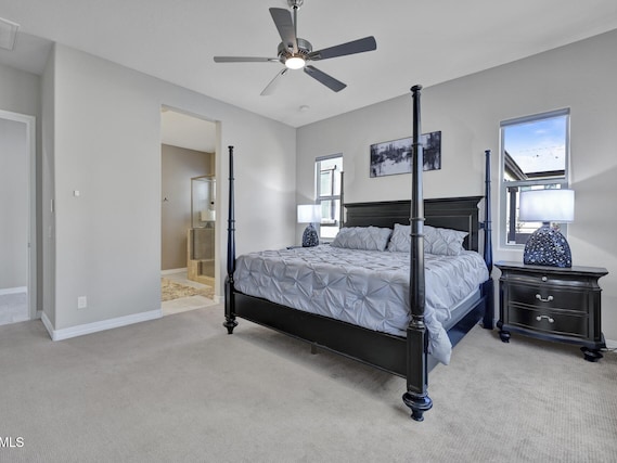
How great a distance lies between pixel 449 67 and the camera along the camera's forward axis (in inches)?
141

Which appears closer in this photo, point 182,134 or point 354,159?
point 354,159

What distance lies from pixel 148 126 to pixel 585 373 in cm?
491

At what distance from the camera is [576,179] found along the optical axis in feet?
10.4

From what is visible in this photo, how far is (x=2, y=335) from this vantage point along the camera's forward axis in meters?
3.01

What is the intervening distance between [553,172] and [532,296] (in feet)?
4.52

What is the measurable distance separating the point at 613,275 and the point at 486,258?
1012 millimetres

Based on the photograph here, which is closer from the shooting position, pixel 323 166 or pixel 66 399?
pixel 66 399

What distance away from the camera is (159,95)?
3.75m

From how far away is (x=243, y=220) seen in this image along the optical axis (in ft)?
15.7

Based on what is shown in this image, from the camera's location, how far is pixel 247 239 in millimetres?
4863

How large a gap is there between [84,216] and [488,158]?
4.51 m

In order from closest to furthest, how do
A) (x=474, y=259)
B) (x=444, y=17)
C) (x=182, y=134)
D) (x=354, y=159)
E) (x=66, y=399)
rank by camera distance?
(x=66, y=399), (x=444, y=17), (x=474, y=259), (x=354, y=159), (x=182, y=134)

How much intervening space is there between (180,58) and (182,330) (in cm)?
299

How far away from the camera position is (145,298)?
3.64 metres

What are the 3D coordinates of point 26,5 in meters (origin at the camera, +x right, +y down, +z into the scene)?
(-2.34, -1.87, 2.42)

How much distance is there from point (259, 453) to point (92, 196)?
3063mm

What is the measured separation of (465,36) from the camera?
300 cm

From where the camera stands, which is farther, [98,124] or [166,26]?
[98,124]

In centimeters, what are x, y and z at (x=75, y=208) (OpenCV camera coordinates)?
(-244, -24, 308)

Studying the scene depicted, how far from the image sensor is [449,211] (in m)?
3.94

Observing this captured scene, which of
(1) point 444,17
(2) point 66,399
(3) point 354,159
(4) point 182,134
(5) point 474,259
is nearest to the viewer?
(2) point 66,399

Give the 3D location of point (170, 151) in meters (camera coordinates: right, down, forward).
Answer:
(-3.15, -1.83, 6.82)
